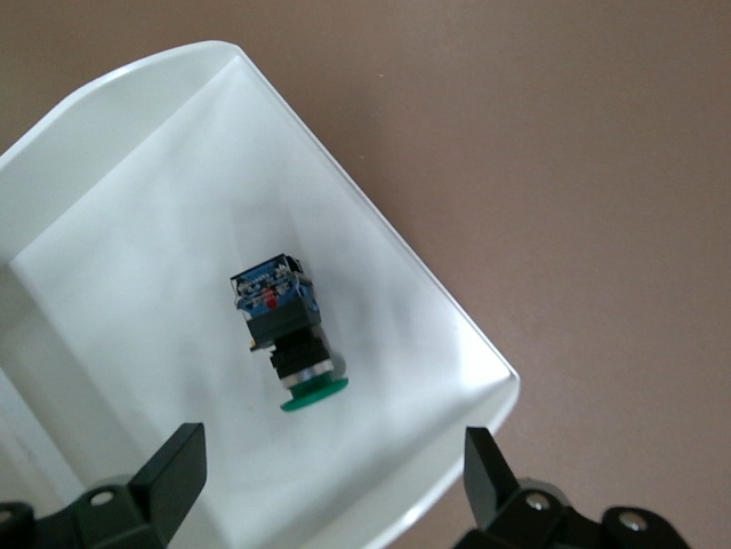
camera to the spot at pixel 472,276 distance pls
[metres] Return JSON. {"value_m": 0.323}
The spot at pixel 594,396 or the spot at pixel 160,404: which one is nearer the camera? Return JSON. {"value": "spot at pixel 160,404"}
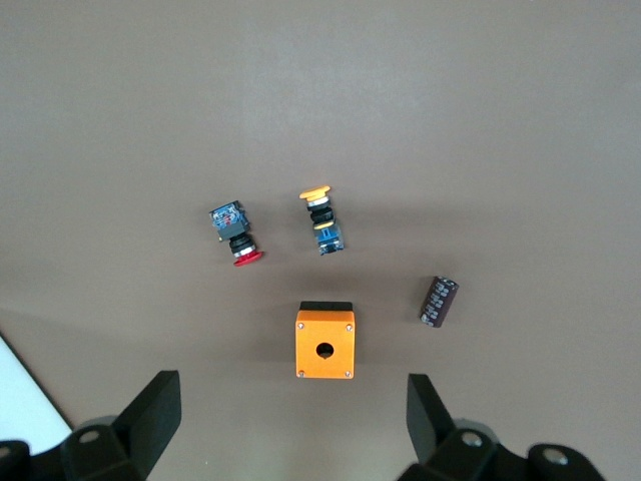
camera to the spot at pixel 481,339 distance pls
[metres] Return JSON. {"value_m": 0.539}
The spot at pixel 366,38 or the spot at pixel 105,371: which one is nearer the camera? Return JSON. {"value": "spot at pixel 366,38"}
